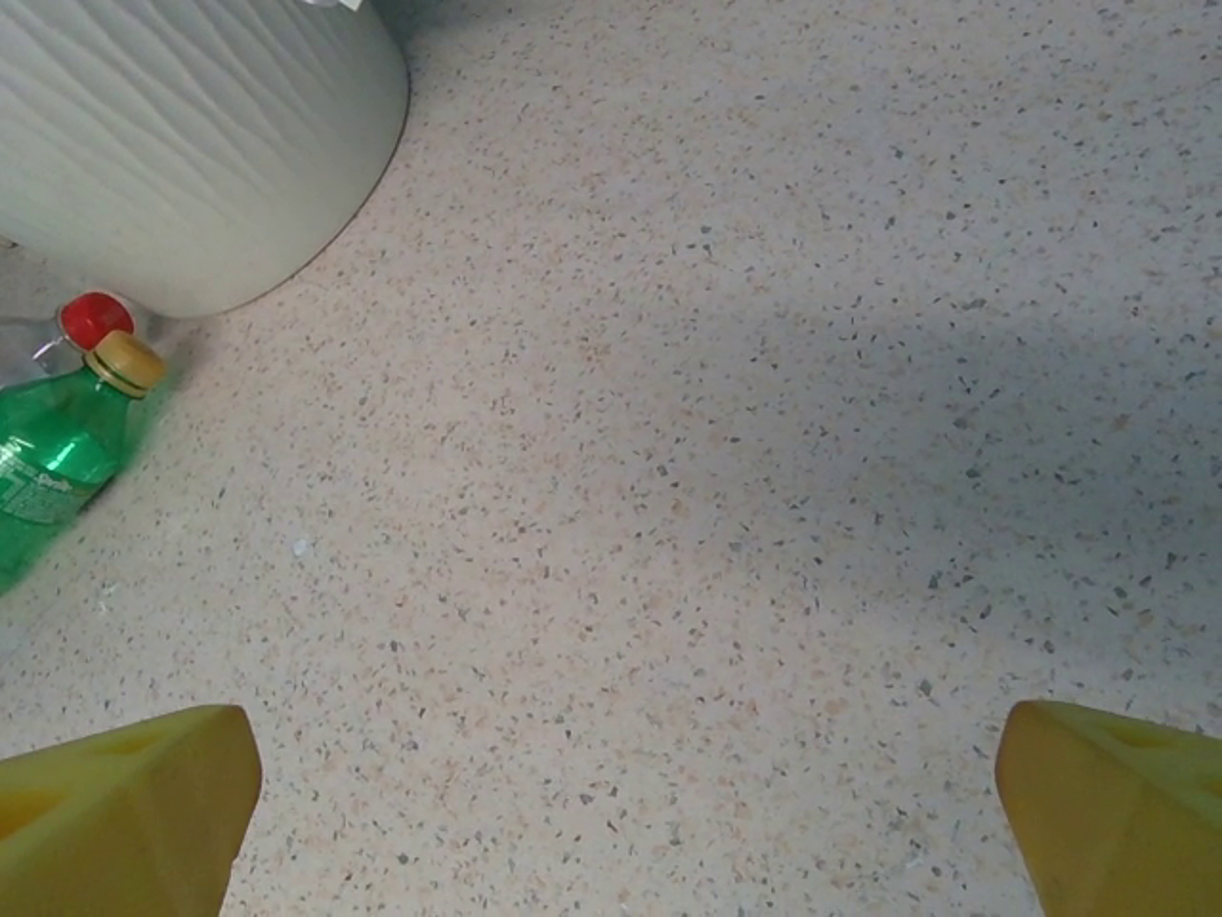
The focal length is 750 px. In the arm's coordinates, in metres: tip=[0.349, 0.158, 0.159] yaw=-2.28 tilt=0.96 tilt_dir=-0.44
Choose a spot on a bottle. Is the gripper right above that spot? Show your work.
Bottle: at (65, 430)
Where the gripper would land: (803, 788)
Error right in the image ≈ -0.326 m
Error up in the image ≈ 0.163 m
Image right, in the arm's axes = (cos(yaw), sin(yaw)) = (cos(-2.28), sin(-2.28)) = (-0.651, -0.759)
Image up, in the arm's axes = (-sin(yaw), cos(yaw)) = (0.759, -0.651)
Move = error right · image right + error up · image up = -0.326 · (-0.651, -0.759) + 0.163 · (0.759, -0.651) = (0.336, 0.141) m
New position = tip + move = (0.349, 0.158) + (0.336, 0.141) = (0.685, 0.299) m
Length of the move = √(0.336² + 0.141²) = 0.364 m
Lined up (within 0.02 m)? 0.364 ≥ 0.02, so no
